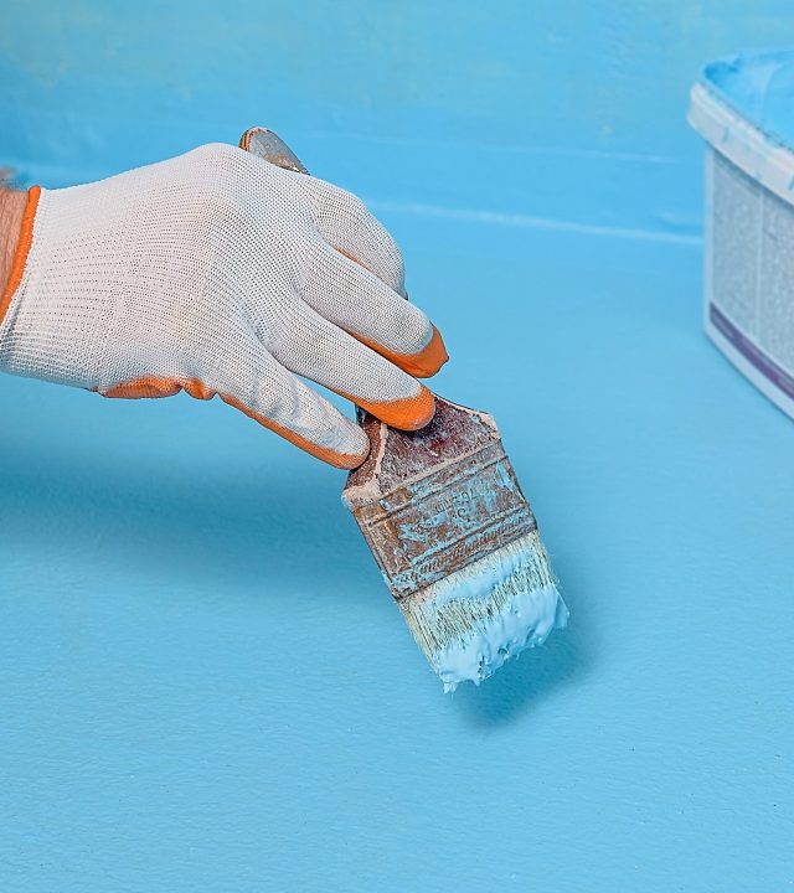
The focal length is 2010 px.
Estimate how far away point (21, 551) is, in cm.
93.4
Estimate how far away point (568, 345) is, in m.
1.096
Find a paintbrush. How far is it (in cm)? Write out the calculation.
Position in the image: (448, 530)
Edge pixels: (259, 128), (508, 654)
Size in the image = √((508 − 259)² + (654 − 128)²) = 582 px
Real size ≈ 22.4 cm
Depth = focal length × real size ÷ size in the image = 2010 × 22.4 ÷ 582 = 77.4 cm
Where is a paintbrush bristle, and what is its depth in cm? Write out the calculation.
Position in the image: (486, 612)
Edge pixels: (424, 653), (551, 569)
Size in the image = √((551 − 424)² + (653 − 569)²) = 152 px
Real size ≈ 5.9 cm
Depth = focal length × real size ÷ size in the image = 2010 × 5.9 ÷ 152 = 78.0 cm
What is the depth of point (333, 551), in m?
0.920
